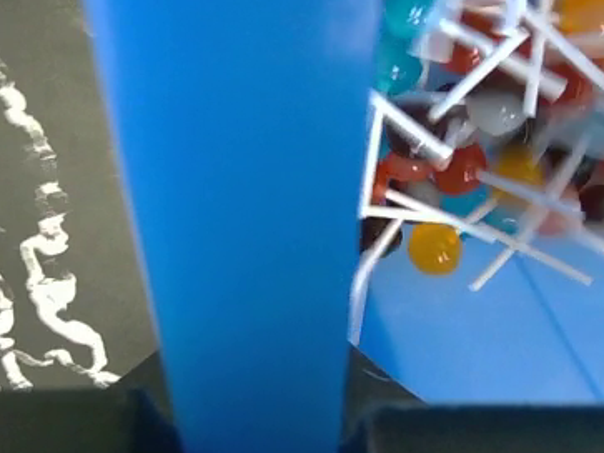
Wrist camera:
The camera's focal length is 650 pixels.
(1) What's the camera's distance to the surface at (39,197)? A rough figure will do. Reply in plain English.
Solution: It's roughly 31 cm from the lens.
(2) How far is the surface at (35,85) from the surface at (213,230)? A rough figure will do. Reply in plain English.
Solution: I get 27 cm.
(3) Relative to the camera, is the surface at (35,85) farther off than the surface at (118,318)?
Solution: Nope
(4) The surface at (258,230): less than 8 cm from camera?
Solution: Yep
(5) Give me the depth of the surface at (108,330). A rough figure will do. Reply in plain English.
Solution: It's about 35 cm away.
